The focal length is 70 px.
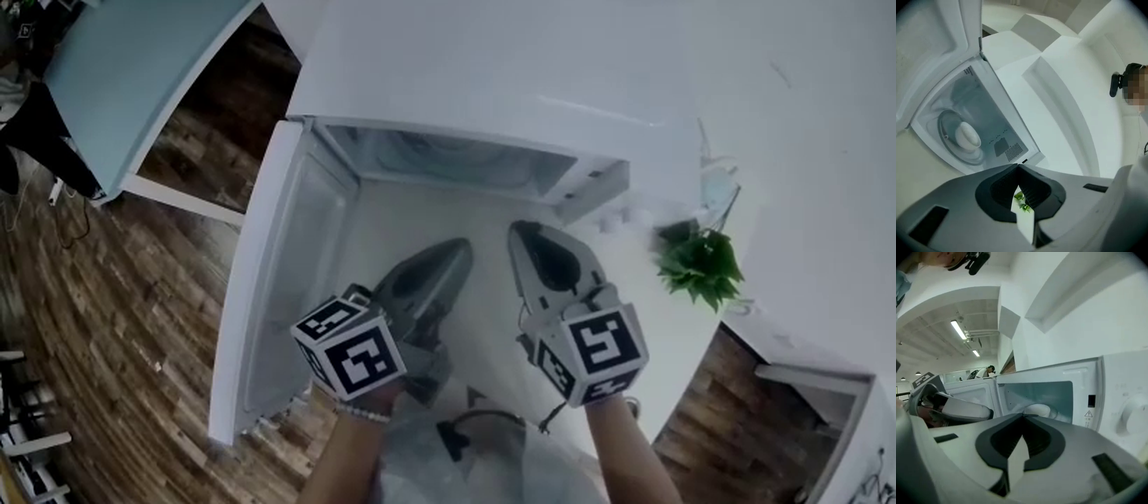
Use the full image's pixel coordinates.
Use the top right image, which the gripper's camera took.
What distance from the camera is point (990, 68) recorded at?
0.117 metres

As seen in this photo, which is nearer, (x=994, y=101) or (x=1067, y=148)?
(x=994, y=101)

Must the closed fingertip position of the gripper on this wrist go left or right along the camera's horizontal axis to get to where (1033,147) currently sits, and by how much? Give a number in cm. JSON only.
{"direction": "right", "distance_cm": 3.4}

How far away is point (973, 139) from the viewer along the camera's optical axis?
0.226m

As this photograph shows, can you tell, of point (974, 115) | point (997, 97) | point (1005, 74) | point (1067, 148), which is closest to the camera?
point (997, 97)

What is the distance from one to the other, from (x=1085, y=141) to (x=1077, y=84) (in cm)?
54.0

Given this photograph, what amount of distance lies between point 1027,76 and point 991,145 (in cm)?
58.9

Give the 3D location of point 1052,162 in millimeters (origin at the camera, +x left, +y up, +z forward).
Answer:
(-268, -324, 593)

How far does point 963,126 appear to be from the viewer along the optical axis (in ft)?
0.641

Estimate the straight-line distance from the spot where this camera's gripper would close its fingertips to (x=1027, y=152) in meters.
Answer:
0.137

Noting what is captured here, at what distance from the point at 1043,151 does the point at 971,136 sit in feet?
1.706

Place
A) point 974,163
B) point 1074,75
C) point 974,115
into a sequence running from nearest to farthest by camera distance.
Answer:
point 974,163, point 974,115, point 1074,75

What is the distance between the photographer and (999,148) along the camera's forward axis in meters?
0.323

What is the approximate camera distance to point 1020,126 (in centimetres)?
19.4

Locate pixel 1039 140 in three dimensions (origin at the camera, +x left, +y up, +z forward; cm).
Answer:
(-13.7, -11.8, 56.8)

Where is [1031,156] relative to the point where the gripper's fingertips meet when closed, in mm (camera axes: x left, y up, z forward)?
(-30, -59, 148)

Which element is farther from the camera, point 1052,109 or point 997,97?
point 1052,109

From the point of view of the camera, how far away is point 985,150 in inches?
13.33

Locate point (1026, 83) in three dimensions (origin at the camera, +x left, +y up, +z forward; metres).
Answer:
(-0.039, 0.341, 0.553)

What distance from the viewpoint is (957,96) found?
0.815 feet

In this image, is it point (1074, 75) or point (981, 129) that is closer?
point (981, 129)

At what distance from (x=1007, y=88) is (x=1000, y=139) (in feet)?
1.256

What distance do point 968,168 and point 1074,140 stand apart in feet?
2.701

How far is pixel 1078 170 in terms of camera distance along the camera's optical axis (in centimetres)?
67.4

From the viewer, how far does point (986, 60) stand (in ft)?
0.355

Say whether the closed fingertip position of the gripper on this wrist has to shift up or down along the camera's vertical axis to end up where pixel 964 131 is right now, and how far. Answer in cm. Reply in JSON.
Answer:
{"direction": "up", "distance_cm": 3.7}

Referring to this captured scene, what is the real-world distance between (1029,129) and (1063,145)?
1.180 feet
